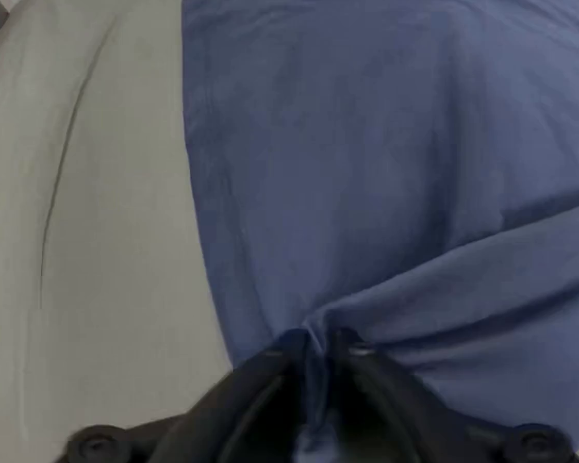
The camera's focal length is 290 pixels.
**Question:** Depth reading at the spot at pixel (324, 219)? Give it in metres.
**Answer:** 0.140m.

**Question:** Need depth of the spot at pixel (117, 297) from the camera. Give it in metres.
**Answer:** 0.130m.

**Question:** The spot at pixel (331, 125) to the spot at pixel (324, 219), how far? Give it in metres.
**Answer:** 0.053m.

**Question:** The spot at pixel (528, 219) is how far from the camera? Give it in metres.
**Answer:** 0.128m.

